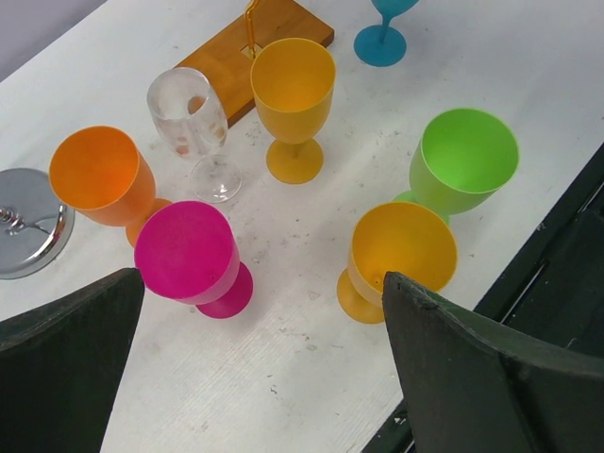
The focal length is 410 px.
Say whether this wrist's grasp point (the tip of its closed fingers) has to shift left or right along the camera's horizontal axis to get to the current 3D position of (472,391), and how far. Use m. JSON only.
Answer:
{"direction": "right", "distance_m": 0.049}

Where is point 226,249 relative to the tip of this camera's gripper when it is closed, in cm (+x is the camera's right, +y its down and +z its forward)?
(-4.7, 0.0, 18.5)

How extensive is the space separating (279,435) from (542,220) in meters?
0.40

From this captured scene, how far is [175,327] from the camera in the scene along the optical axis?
46.7cm

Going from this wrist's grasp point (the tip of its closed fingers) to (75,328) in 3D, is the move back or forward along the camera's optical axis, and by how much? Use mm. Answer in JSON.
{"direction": "back", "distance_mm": 53}

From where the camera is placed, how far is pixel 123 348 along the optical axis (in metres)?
0.13

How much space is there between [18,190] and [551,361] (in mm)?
597

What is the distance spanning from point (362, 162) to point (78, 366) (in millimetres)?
477

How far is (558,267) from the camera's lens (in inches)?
19.50

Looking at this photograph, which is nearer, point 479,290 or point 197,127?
point 197,127

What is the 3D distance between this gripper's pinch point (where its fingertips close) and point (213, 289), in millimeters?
190

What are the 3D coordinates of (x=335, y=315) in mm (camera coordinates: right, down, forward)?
(38, 103, 474)

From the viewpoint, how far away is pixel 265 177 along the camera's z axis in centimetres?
53.1

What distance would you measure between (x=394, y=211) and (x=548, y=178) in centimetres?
30.4

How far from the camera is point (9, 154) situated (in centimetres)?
53.8

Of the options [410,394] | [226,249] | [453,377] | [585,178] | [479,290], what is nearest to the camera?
[453,377]

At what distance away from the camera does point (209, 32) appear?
0.61 m

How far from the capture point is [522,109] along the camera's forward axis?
1.865 feet

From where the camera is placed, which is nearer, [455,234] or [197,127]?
[197,127]

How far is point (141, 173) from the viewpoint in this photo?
0.36 m

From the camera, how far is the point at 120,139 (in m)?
0.37

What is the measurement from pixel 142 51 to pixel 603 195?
2.155 ft

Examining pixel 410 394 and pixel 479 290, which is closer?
pixel 410 394

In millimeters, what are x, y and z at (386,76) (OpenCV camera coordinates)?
(118, -210, 584)

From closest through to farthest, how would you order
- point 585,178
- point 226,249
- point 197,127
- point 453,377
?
point 453,377 → point 226,249 → point 197,127 → point 585,178

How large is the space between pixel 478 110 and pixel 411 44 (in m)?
0.28

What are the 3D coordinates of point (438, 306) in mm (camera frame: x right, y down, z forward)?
(34, 20, 105)
